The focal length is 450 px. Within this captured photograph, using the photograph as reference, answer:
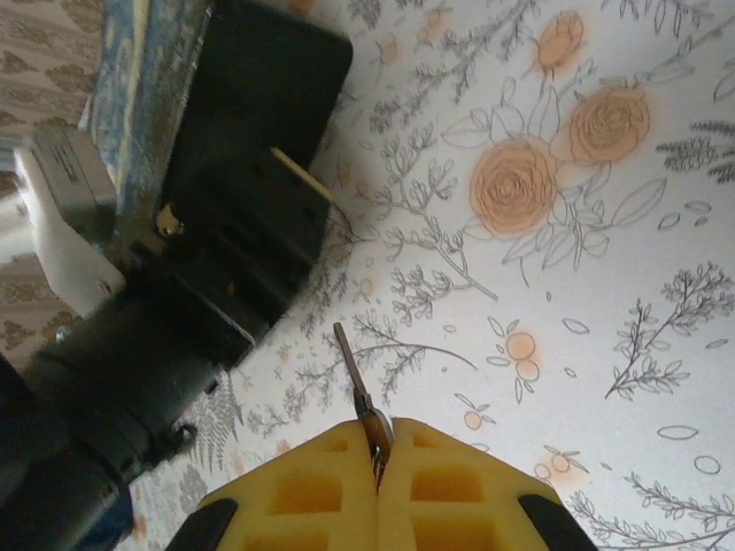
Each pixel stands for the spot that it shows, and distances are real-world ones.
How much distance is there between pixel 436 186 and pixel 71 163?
16.4 cm

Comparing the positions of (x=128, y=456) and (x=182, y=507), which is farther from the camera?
(x=182, y=507)

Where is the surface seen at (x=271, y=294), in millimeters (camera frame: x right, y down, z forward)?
(-39, 8, 178)

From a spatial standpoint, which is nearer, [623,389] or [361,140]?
[623,389]

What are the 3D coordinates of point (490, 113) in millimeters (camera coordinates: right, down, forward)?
(51, -69, 190)

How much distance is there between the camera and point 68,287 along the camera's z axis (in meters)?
0.193

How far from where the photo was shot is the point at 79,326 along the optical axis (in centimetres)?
17.4

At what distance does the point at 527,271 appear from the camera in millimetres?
180

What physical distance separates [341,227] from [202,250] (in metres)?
0.100

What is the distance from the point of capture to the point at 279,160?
0.201m

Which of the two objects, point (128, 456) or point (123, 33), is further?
point (123, 33)

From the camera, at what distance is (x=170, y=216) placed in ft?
0.614

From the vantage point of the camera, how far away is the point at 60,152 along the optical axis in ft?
0.639

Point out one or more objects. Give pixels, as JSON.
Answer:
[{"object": "key", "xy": [354, 379]}]

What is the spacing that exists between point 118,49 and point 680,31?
0.308 m

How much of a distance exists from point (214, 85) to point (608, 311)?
200 millimetres

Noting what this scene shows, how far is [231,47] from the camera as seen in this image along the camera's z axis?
21.0cm

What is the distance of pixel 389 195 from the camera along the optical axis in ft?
0.768
